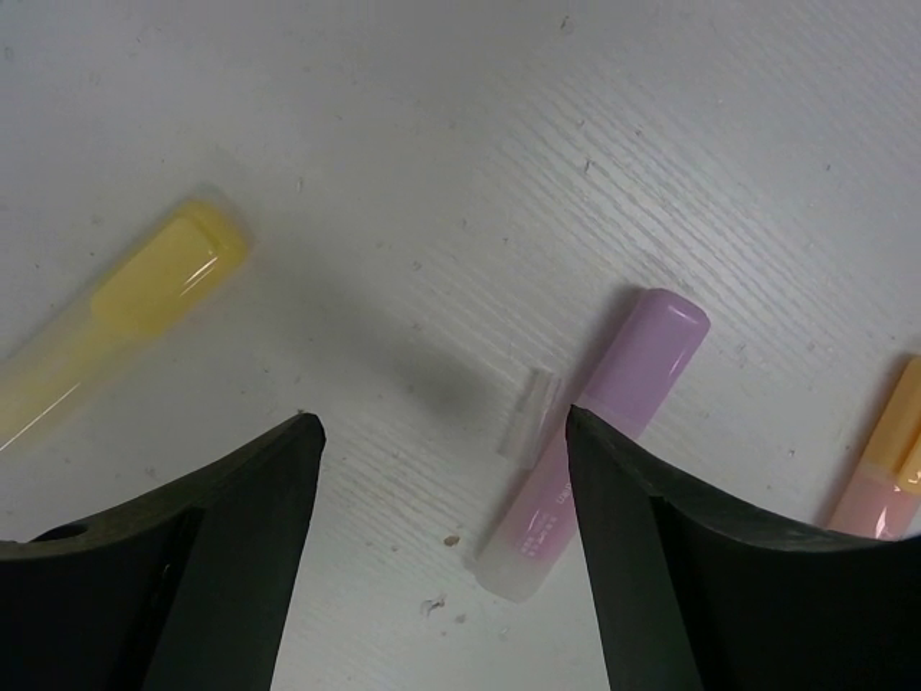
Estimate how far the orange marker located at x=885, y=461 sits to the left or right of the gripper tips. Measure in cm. 15 cm to the right
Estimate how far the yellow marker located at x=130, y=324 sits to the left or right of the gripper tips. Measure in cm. 9 cm to the left
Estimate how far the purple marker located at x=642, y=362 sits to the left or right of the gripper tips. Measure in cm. 6 cm to the right
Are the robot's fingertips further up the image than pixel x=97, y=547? yes
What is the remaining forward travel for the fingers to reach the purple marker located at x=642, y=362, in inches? 1 in
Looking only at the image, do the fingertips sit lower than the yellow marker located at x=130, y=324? yes
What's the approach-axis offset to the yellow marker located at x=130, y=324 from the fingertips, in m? 0.03 m
